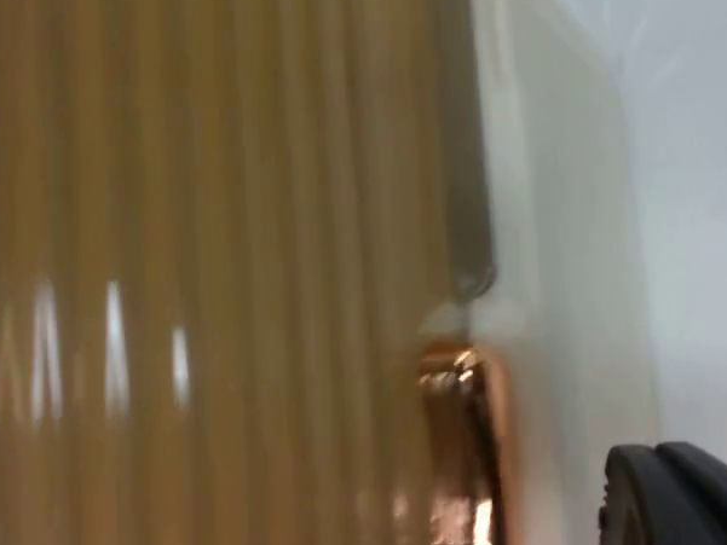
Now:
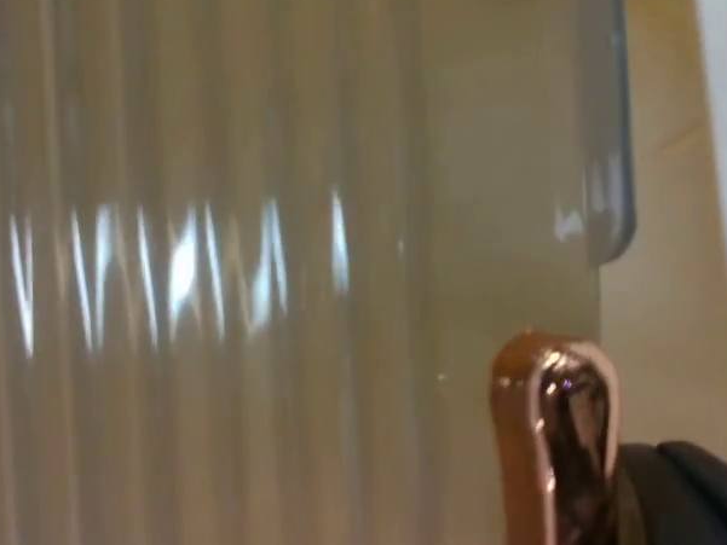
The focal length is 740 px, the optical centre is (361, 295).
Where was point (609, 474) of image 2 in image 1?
on the gripper
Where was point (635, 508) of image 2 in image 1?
on the gripper
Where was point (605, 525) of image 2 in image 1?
on the gripper
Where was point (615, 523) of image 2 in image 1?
on the gripper
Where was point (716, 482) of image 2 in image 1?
on the gripper
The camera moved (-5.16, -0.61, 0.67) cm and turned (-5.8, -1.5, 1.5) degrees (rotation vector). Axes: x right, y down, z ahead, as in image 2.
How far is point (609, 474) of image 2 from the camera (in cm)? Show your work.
In image 1: it moves with the camera, so can't triangulate
Estimated depth ≈ 11.1 cm
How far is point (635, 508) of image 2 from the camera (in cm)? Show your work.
In image 1: it moves with the camera, so can't triangulate
Estimated depth ≈ 10.1 cm
